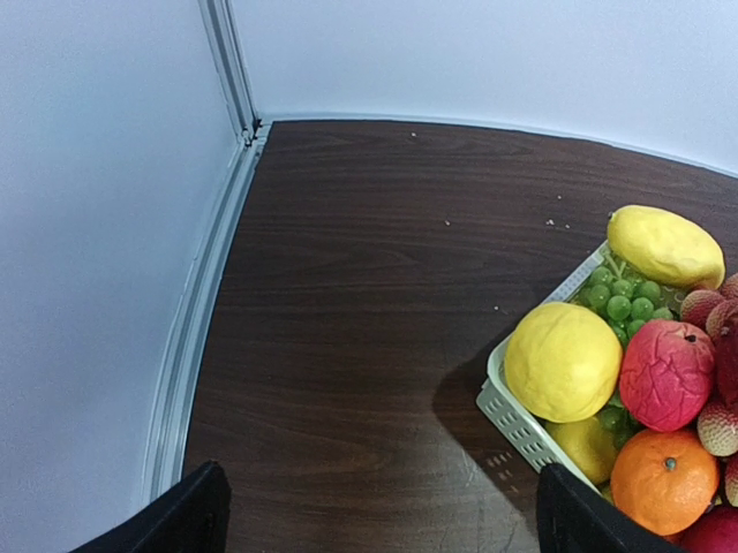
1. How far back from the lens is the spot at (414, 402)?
roughly 31.5 cm
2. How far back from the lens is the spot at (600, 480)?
roughly 22.6 cm
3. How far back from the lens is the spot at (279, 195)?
roughly 43.6 cm
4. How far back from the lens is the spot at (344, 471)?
roughly 28.5 cm
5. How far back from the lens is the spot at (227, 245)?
roughly 40.3 cm
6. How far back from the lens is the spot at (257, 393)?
roughly 31.8 cm
